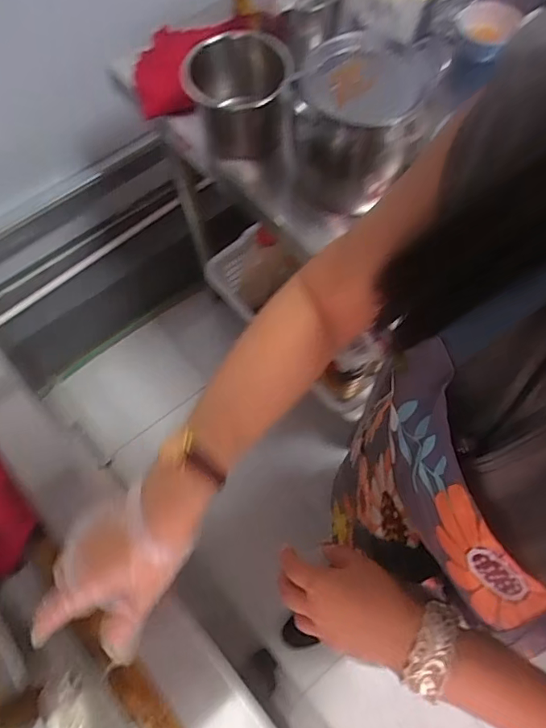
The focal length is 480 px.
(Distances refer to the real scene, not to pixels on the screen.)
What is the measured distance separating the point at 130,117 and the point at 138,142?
0.102 m

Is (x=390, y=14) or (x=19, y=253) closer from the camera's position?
(x=390, y=14)

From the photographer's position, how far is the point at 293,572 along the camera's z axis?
0.430 meters

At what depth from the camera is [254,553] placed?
121.0 centimetres

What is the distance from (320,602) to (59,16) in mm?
742

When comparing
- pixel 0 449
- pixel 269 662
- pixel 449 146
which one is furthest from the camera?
pixel 269 662

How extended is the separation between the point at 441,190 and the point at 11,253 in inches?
47.93

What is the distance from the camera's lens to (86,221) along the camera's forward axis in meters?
1.286

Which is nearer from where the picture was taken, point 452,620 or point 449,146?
point 449,146

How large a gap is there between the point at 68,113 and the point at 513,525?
101.3cm

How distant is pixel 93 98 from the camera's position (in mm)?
917

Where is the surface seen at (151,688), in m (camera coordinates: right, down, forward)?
(-0.131, 0.352, 0.520)

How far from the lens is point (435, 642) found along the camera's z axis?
1.104 ft

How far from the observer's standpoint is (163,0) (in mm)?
761

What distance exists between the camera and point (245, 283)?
46.18 inches

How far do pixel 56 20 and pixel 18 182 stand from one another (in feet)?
1.685

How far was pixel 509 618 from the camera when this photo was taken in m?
0.258

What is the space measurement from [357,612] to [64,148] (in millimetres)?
1060

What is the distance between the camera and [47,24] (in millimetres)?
619

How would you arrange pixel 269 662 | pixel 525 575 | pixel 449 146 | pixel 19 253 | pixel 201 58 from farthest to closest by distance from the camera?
pixel 19 253
pixel 269 662
pixel 201 58
pixel 449 146
pixel 525 575

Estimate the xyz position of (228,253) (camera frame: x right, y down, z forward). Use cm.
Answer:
(-11.2, -27.8, 120.4)

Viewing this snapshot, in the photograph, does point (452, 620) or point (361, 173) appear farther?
point (361, 173)

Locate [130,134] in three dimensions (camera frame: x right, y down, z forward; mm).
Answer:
(-329, -530, 1107)
